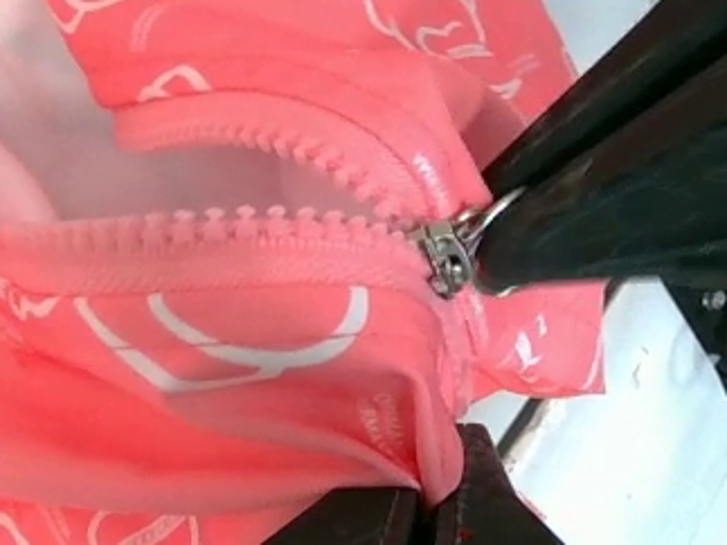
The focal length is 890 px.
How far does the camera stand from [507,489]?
0.106 metres

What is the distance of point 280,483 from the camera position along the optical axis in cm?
12.2

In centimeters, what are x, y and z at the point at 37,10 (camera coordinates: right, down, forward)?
(-9.3, -7.5, 27.4)

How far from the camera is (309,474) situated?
0.118 meters

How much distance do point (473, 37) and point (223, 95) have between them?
170mm

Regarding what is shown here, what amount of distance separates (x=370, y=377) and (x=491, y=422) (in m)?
0.277

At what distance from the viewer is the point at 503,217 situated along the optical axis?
134mm

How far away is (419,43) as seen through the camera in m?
0.280

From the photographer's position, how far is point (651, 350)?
43.3 cm

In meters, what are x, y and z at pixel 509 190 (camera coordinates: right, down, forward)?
(0.023, -0.013, 0.136)

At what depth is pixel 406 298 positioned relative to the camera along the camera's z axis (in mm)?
118

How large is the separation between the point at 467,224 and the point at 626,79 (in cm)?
3.1

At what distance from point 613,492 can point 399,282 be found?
342mm

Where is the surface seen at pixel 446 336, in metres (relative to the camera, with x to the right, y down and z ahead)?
(0.012, 0.009, 0.126)

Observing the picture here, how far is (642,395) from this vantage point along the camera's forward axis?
1.416ft

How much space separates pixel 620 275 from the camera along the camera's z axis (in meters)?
0.138

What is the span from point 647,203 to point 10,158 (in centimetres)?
19.6
